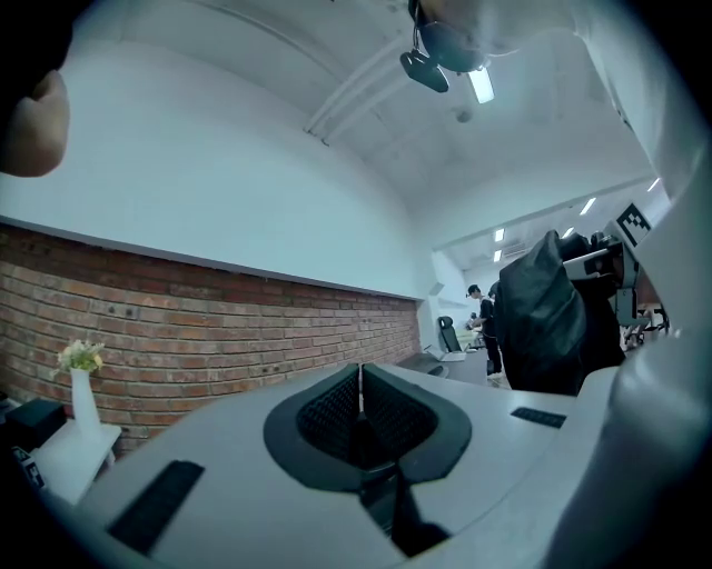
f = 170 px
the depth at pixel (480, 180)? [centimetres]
The camera is 186.6 cm from pixel (480, 180).
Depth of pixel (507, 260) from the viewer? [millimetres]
Its depth is about 4134 mm.
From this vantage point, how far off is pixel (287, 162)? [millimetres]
931 mm.
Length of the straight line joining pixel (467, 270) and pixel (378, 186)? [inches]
About 177.9 in apart.
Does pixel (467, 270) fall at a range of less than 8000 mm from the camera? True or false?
true
